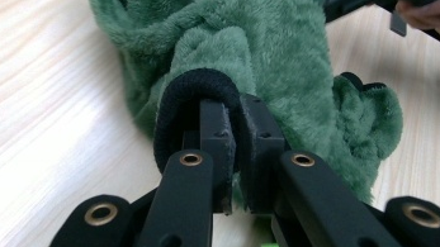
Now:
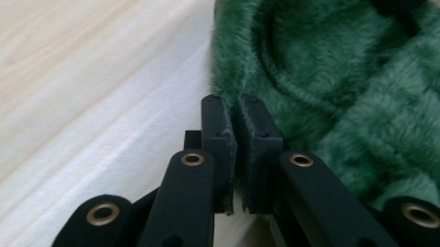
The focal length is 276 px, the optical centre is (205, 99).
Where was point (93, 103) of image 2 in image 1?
out of view
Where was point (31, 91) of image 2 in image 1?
out of view
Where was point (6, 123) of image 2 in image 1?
out of view
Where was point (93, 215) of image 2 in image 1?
on the gripper
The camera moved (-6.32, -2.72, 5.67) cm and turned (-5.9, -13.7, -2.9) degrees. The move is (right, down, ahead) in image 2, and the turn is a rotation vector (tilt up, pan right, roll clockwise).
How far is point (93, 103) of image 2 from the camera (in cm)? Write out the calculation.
In image 1: out of view, so can't triangulate
Estimated depth: about 14.2 cm
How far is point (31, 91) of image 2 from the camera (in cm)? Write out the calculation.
In image 1: out of view, so can't triangulate
Estimated depth: about 14.1 cm
